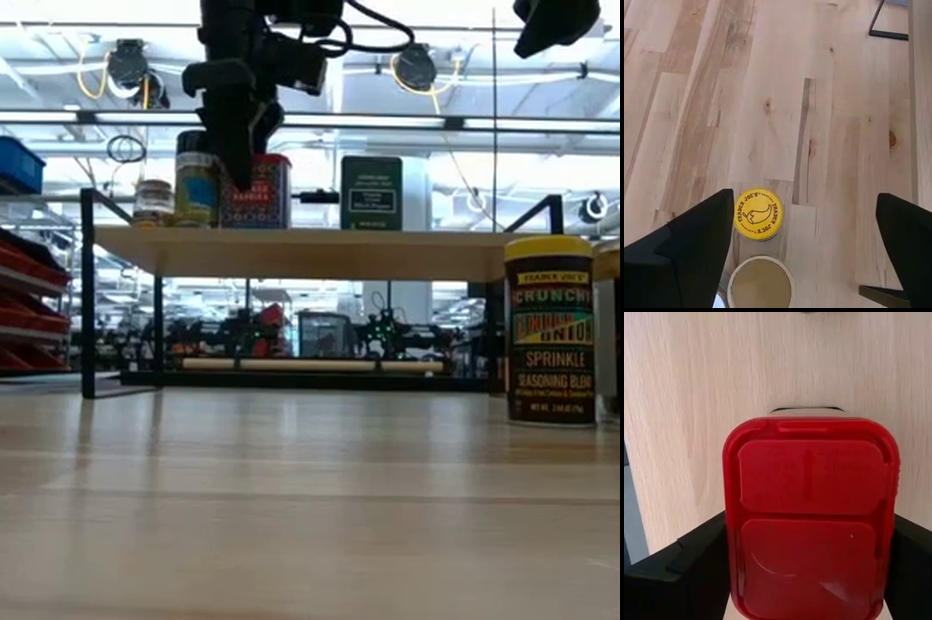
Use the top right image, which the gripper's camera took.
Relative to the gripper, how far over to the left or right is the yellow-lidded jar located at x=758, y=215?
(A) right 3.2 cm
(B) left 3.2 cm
B
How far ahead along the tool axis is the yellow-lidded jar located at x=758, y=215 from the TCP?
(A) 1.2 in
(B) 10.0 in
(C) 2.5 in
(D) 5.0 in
D
